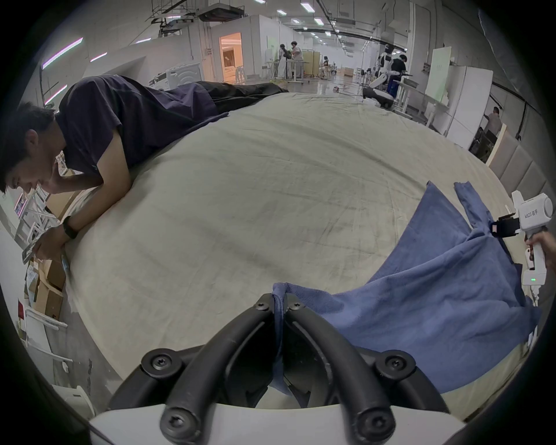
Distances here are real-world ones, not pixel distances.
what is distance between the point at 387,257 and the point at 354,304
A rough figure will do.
It comes to 7 cm.

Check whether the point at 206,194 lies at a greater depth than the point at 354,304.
yes

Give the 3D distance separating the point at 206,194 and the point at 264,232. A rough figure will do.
Close to 11 cm.

